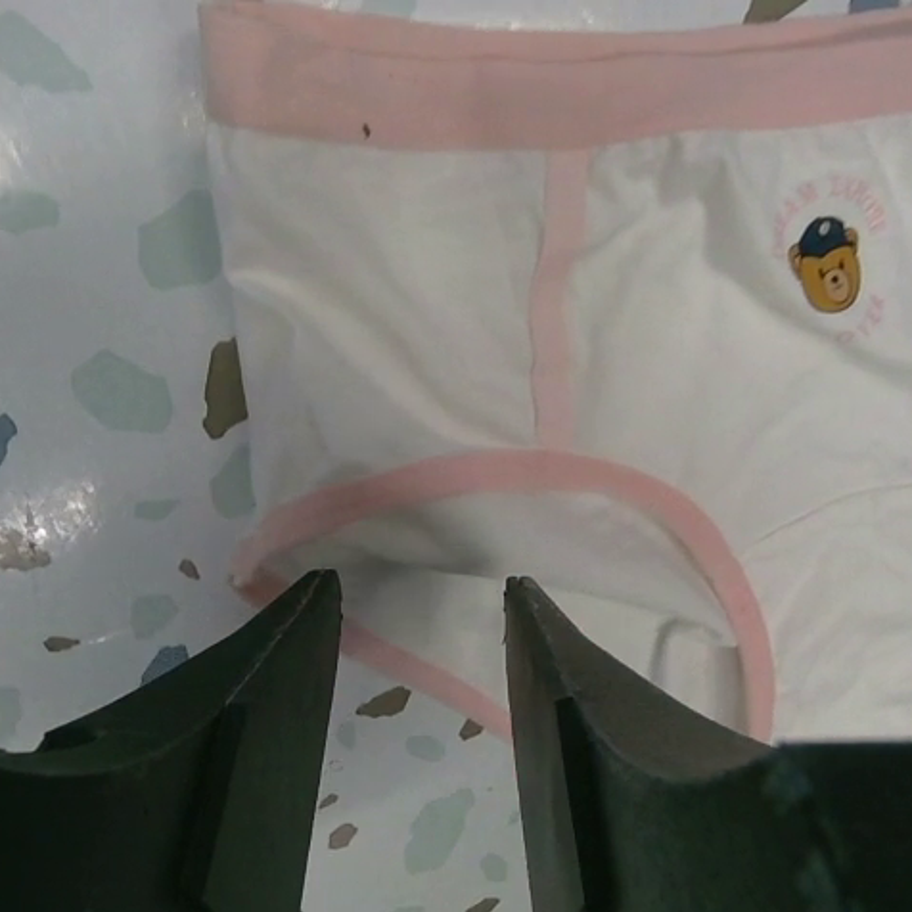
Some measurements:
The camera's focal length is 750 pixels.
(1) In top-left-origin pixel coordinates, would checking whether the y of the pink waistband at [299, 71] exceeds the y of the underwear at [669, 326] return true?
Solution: no
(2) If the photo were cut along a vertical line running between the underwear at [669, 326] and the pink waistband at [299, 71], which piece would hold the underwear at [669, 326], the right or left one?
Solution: right
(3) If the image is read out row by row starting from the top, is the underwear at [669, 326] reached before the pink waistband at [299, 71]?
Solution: no
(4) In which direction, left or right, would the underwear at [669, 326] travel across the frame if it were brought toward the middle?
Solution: left
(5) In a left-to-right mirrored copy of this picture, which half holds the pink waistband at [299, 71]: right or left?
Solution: right
